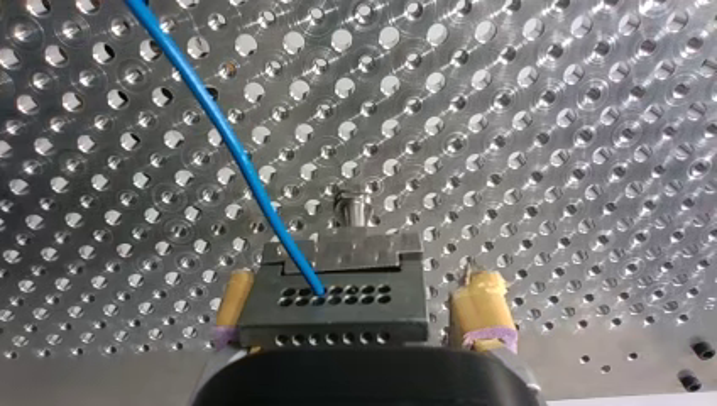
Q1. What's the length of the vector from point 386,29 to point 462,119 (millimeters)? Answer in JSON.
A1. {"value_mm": 53}

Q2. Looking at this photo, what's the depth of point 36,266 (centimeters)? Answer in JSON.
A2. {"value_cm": 27}

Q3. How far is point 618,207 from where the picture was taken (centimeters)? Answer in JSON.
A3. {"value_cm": 26}

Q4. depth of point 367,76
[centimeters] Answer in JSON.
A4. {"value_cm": 22}

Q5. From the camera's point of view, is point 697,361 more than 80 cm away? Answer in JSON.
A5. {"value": false}

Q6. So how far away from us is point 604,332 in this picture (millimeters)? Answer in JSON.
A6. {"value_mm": 304}

